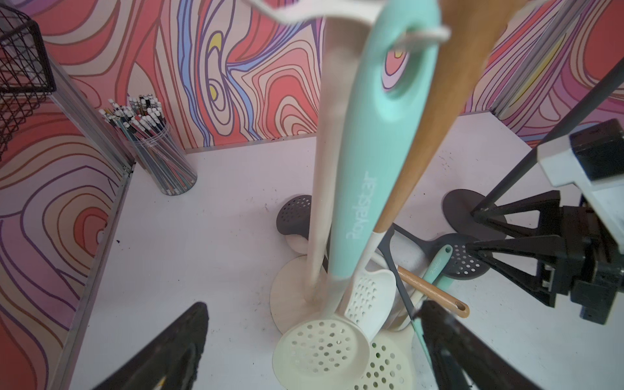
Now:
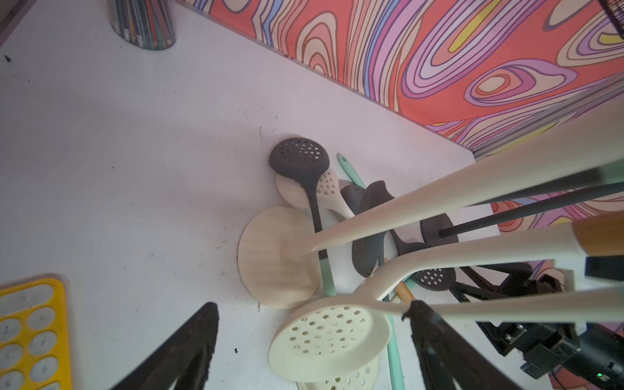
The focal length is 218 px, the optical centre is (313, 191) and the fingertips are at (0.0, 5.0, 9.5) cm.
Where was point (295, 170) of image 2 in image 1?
[293, 226]
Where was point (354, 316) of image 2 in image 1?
[333, 329]
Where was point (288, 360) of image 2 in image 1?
[303, 383]
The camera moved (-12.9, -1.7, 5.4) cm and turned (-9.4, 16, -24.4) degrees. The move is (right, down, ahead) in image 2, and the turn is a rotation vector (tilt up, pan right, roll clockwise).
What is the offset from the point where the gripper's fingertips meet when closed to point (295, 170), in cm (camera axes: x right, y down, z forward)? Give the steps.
Match in image 1: (293, 226)
Lens distortion: small
With the camera's turn undone = (293, 226) rotated by (9.4, -16, 24.4) degrees = (224, 166)
Parallax in x = 224 - 295 = -71 px
Pixels from centre = 224 - 313 = -89 px
Depth = (focal length * move right - pixels from centre * move ahead) / parallax = (218 * (-12.9) - (-89) * 5.4) / (-71) = (-2812.2 - (-480.6)) / (-71) = -2331.6 / (-71) = 32.8 cm
Right of the camera ~ -2.7 cm
Down from the camera ~ -3.0 cm
From the fingertips = (right, down, depth) - fingertips = (-2.7, -3.0, 32.8) - (0.0, 5.0, 9.5) = (-2.7, -8.0, 23.3) cm
Between the fingers? no
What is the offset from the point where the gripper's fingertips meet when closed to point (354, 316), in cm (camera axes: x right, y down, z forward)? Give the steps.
Match in image 1: (333, 329)
Lens distortion: small
With the camera's turn undone = (333, 329) rotated by (9.4, -16, 24.4) degrees = (224, 273)
Parallax in x = 224 - 354 = -130 px
Pixels from centre = 224 - 313 = -89 px
Depth = (focal length * move right - pixels from centre * move ahead) / parallax = (218 * (-12.9) - (-89) * 5.4) / (-130) = (-2812.2 - (-480.6)) / (-130) = -2331.6 / (-130) = 17.9 cm
Right of the camera ~ 3.4 cm
Down from the camera ~ 9.6 cm
From the fingertips = (right, down, depth) - fingertips = (3.4, 9.6, 17.9) - (0.0, 5.0, 9.5) = (3.4, 4.6, 8.4) cm
Between the fingers? no
